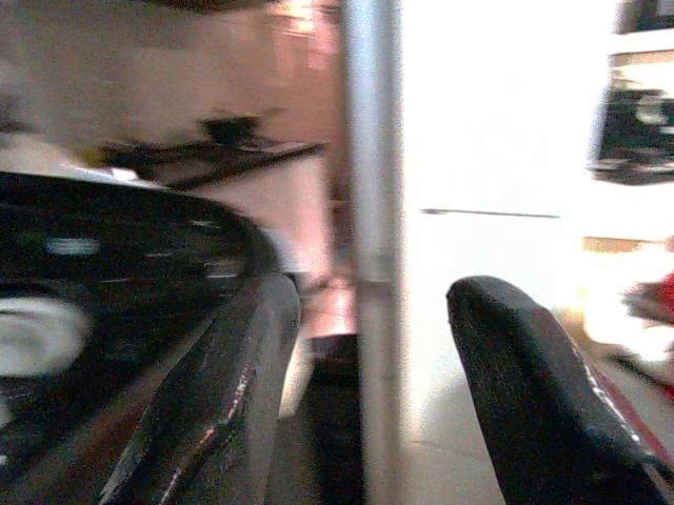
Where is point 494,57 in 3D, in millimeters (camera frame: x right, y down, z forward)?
(122, -157, 338)

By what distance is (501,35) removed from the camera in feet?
1.087

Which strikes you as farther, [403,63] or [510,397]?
[403,63]

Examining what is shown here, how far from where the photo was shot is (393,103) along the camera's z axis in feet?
1.214

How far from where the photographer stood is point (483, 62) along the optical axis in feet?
1.122

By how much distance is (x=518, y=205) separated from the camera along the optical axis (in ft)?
1.230

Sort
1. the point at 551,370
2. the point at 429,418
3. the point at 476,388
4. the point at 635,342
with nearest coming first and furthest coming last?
the point at 551,370 < the point at 476,388 < the point at 635,342 < the point at 429,418

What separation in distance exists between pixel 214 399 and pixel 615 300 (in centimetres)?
39.9

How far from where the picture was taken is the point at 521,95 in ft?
1.122

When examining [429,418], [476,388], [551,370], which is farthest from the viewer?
[429,418]

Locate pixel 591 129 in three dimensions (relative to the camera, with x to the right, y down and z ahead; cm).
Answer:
(20.2, -10.0, 34.3)

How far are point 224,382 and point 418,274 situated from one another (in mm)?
380

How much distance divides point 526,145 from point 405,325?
213mm

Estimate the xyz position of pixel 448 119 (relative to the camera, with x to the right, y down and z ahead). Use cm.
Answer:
(9.1, -11.6, 36.6)

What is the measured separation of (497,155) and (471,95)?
2.18 inches

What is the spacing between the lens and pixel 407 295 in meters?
0.443

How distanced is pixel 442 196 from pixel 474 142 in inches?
2.16

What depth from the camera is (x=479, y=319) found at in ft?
0.282

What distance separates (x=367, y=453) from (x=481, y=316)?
1.726ft

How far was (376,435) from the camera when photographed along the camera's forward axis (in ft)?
1.739

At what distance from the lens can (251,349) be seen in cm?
6.8

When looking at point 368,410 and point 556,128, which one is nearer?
point 556,128

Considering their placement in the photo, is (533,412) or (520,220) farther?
(520,220)
